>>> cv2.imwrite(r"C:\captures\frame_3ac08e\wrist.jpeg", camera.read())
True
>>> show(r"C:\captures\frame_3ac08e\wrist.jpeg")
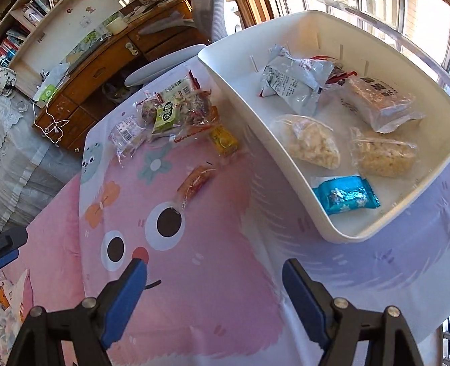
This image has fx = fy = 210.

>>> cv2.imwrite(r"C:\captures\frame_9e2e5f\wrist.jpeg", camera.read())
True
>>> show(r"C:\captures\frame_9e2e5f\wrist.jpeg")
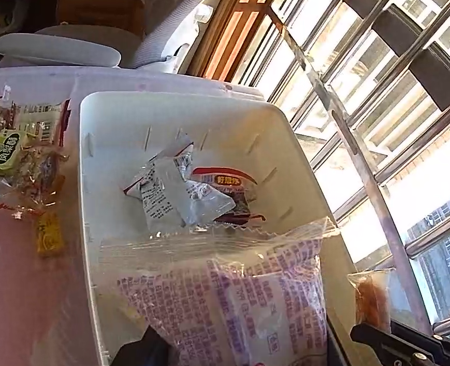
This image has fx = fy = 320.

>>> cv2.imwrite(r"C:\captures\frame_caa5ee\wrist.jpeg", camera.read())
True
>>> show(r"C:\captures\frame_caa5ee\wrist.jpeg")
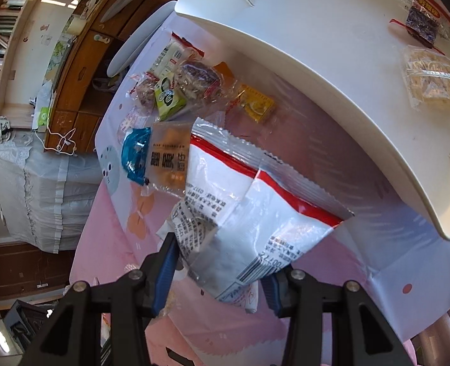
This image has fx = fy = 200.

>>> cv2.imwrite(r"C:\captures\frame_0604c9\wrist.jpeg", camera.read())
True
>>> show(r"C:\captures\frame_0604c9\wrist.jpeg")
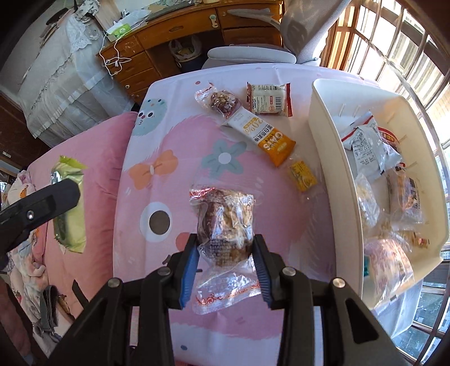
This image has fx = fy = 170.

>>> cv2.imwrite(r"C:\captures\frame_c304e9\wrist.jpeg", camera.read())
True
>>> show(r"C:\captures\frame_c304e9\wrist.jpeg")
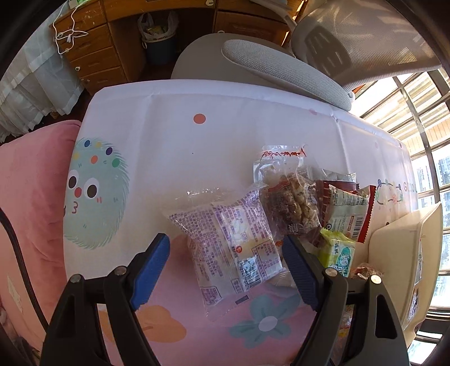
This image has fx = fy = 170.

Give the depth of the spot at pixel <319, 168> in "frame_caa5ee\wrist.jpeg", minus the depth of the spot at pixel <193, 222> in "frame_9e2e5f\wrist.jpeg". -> -0.150 metres
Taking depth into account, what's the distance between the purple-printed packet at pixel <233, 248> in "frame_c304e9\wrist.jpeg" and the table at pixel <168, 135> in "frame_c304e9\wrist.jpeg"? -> 0.122 metres
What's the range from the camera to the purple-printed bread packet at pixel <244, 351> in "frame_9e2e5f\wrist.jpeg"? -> 0.088 metres
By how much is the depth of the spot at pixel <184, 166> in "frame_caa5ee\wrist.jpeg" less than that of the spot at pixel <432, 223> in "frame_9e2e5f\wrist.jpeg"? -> 0.152 metres
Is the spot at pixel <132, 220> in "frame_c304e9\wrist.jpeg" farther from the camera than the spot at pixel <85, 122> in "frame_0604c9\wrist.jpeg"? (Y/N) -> N
